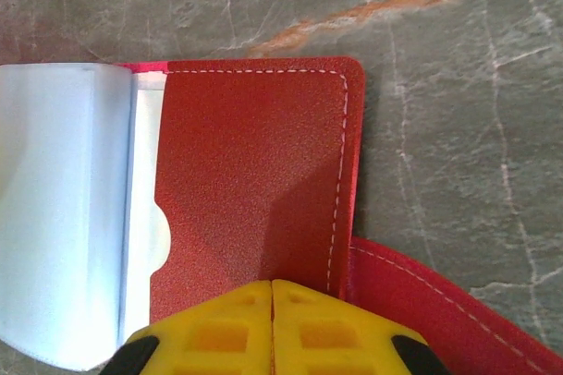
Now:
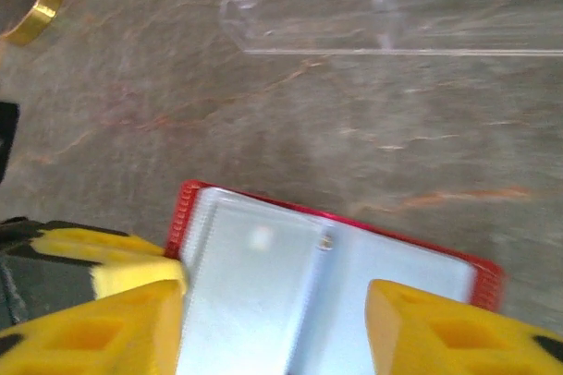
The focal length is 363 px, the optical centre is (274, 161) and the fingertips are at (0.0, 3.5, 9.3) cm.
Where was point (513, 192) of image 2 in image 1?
out of view
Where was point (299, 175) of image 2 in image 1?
[106, 45]
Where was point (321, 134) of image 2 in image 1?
out of view
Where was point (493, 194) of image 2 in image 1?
[386, 6]
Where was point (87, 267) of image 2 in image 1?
out of view
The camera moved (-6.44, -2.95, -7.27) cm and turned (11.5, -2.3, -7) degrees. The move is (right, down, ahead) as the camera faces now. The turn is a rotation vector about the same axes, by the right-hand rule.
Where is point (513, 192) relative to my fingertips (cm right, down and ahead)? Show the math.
In image 1: out of view, so can't triangulate
Depth ≈ 15.5 cm
Right of the camera = (x − centre x) × depth ÷ focal length = (513 − 274) × 15.5 ÷ 363 = 10.2 cm
Down from the camera = (y − centre y) × depth ÷ focal length = (192 − 161) × 15.5 ÷ 363 = 1.3 cm
Offset = (right, down, depth) − fingertips = (10.2, 1.3, 15.5) − (0.0, 3.5, 9.3) = (10.2, -2.2, 6.2) cm
Is that point where the fingertips would close? no
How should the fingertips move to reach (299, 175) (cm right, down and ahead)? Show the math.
In image 1: (106, 45)
Lens distortion: small
With the camera's turn undone = (106, 45) rotated by (-11.5, 2.3, 7) degrees = (141, 105)
Disparity in x = 141 − 299 = -158 px
Pixels from centre = 141 − 274 = -133 px
Depth = (focal length × move right − pixels from centre × move ahead) ÷ disparity = (363 × (-6.44) − (-133) × (-7.27)) ÷ (-158) = (-2337.72 − 966.91) ÷ (-158) = -3304.63 ÷ (-158) = 20.9 cm
Right of the camera = (x − centre x) × depth ÷ focal length = (299 − 274) × 20.9 ÷ 363 = 1.4 cm
Down from the camera = (y − centre y) × depth ÷ focal length = (175 − 161) × 20.9 ÷ 363 = 0.8 cm
Offset = (right, down, depth) − fingertips = (1.4, 0.8, 20.9) − (0.0, 3.5, 9.3) = (1.4, -2.7, 11.6) cm
Is that point where the fingertips would close? no
